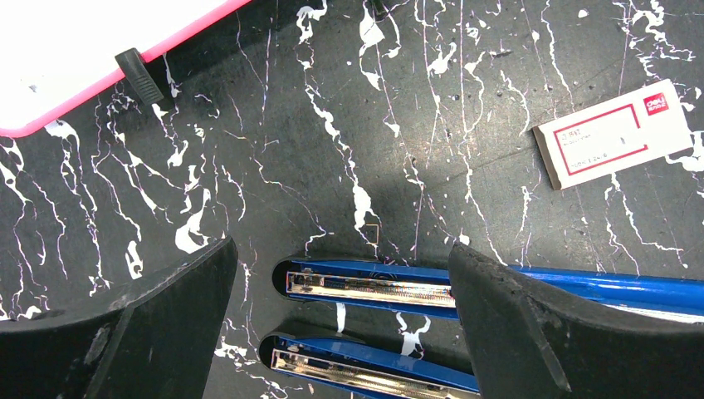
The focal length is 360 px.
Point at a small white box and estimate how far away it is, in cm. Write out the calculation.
Position in the image: (629, 130)
Edge pixels: (602, 103), (623, 168)
Size in pixels = sqrt((623 - 602)**2 + (168 - 103)**2) = 68 px
True size ~ 3.7 cm
Distance = focal length * true size / size in pixels = 360 * 3.7 / 68 = 19.6 cm
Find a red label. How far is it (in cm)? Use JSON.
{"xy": [656, 103], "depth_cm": 19.0}
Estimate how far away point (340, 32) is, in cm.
22.9
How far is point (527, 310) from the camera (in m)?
0.084
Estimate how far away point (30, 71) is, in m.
0.211
